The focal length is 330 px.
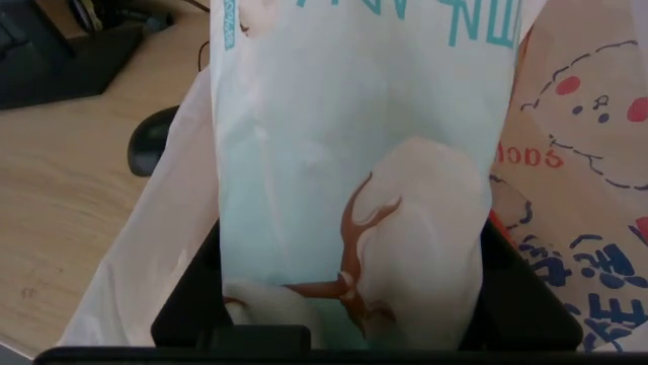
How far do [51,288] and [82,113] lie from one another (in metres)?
0.248

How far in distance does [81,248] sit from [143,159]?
0.085m

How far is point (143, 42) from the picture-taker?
1.679 feet

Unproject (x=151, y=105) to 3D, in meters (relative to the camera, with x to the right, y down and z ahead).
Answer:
(-0.200, -0.088, 0.386)

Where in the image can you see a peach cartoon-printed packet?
(587,132)

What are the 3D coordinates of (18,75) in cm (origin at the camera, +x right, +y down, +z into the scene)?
(-42.8, -14.9, 46.7)

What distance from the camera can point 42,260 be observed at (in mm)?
257

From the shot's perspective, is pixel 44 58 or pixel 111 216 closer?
pixel 111 216

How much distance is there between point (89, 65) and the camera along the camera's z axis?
1.488ft

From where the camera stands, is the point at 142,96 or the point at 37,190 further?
the point at 142,96

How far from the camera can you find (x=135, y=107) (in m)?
0.388

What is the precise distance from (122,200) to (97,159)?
0.258 feet

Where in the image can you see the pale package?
(344, 172)

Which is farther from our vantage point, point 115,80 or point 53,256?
point 115,80

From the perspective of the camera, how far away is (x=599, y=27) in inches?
5.88

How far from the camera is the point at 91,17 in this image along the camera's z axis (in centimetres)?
53.2

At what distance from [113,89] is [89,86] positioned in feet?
0.087

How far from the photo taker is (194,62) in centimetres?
44.0

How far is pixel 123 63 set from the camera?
18.22 inches
